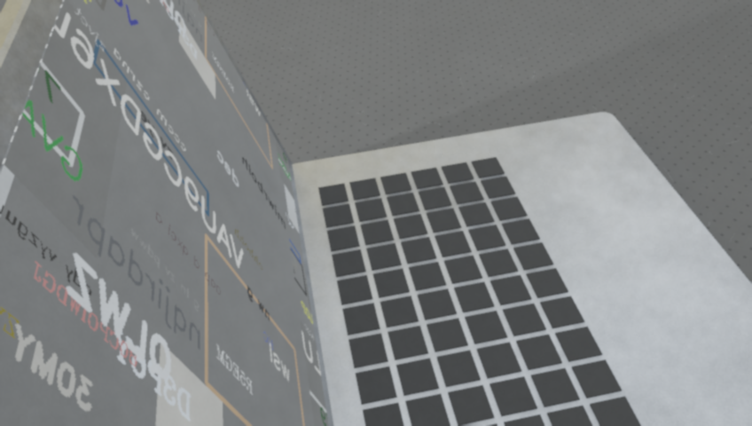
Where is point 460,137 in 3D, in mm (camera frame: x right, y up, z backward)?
(55, 49, -424)

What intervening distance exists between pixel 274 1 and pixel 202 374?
507mm

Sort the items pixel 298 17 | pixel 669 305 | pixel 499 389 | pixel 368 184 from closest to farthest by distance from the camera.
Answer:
pixel 499 389 < pixel 669 305 < pixel 368 184 < pixel 298 17

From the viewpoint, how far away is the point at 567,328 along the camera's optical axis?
31.0 cm

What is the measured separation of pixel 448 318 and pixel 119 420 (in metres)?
0.21

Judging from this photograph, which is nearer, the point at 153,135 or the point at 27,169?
the point at 27,169

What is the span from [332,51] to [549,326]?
317mm

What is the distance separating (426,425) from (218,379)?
4.81 inches

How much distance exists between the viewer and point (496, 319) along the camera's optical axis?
31.5cm

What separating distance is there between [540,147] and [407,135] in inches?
3.57

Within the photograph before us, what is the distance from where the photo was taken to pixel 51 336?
119 mm

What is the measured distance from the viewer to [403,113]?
1.539ft

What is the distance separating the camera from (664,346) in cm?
29.9

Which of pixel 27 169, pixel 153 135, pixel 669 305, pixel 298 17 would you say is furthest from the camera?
pixel 298 17

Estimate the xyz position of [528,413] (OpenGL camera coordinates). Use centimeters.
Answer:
(6.4, -8.5, -27.9)

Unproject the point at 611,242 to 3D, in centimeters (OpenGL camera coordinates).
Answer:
(12.5, -1.6, -34.8)

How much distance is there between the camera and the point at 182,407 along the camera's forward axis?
0.514 feet

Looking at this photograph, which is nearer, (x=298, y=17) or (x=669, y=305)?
(x=669, y=305)

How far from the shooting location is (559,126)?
16.77 inches

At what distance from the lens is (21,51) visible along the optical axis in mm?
148

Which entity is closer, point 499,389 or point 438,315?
point 499,389

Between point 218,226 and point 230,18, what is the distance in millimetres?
415

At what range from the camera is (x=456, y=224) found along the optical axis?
1.195 ft
